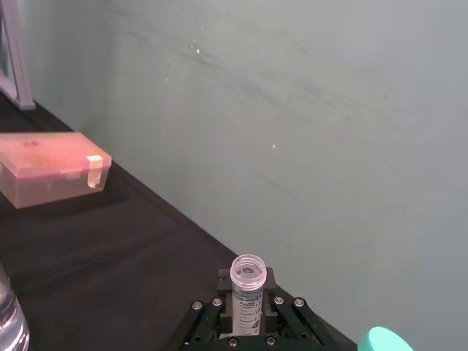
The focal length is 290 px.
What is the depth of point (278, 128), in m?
0.698
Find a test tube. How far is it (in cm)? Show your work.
Location: (247, 268)
Opposite edges: (232, 295), (262, 295)
Span in pixels = 262 - 232 = 30 px
Physical span ~ 1.4 cm
Depth = focal length * physical span / span in pixels = 290 * 1.4 / 30 = 13.5 cm
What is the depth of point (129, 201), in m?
0.414
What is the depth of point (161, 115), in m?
0.871
